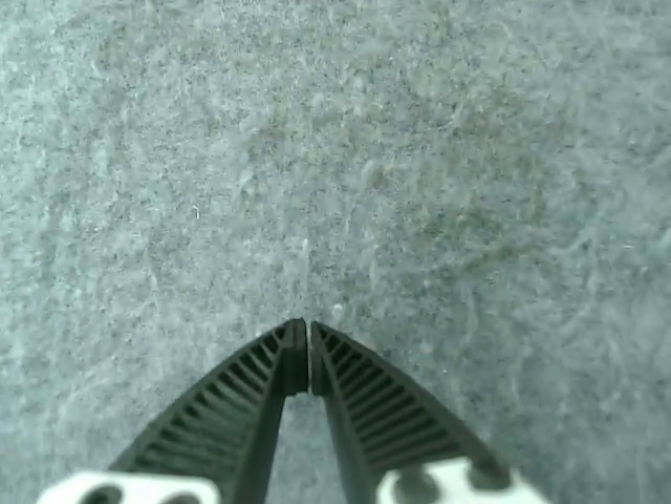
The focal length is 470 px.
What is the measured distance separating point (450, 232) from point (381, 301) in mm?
35

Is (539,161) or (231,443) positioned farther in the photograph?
(539,161)

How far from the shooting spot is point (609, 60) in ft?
0.611

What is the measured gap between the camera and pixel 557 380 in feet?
0.501

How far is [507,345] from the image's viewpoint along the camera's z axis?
0.511 ft

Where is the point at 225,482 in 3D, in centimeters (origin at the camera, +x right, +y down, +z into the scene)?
(-1.7, 3.6, 7.5)

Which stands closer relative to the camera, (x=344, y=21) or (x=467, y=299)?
(x=467, y=299)

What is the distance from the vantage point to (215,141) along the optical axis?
179 mm

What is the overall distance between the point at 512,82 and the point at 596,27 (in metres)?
0.044

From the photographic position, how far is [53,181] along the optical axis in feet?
0.576

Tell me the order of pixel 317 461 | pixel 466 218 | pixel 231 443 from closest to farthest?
pixel 231 443 → pixel 317 461 → pixel 466 218

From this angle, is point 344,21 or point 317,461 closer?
point 317,461

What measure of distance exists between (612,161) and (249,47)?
14.5 cm

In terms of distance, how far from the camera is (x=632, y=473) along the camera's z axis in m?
0.145

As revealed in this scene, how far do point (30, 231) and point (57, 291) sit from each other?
0.084 ft

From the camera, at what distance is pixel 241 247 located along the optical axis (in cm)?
16.7

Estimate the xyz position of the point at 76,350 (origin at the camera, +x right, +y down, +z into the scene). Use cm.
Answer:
(-8.6, 3.2, 15.9)

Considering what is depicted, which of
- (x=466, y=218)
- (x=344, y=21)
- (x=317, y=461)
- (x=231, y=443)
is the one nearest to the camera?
(x=231, y=443)

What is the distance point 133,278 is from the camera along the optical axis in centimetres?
16.5

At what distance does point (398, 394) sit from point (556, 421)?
0.081 metres

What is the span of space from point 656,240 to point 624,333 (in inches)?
1.42

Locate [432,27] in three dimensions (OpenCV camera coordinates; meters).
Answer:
(0.040, -0.091, 0.191)

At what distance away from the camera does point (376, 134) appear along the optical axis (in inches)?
7.02
